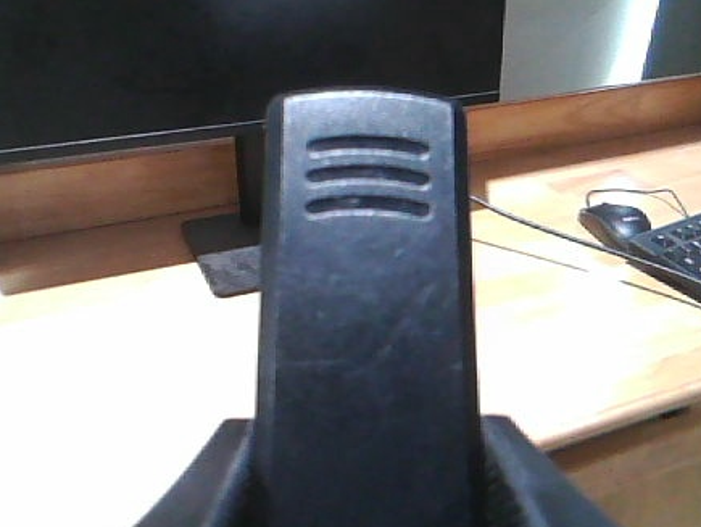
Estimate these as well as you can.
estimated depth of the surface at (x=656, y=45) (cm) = 179.4
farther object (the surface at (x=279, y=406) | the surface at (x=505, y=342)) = surface at (x=505, y=342)
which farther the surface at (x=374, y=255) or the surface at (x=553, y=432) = surface at (x=553, y=432)
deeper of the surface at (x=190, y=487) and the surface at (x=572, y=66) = surface at (x=572, y=66)
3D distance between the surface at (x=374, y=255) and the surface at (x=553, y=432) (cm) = 56.7
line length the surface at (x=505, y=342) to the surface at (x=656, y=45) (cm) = 131.6
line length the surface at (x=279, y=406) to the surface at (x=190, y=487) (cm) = 1.6
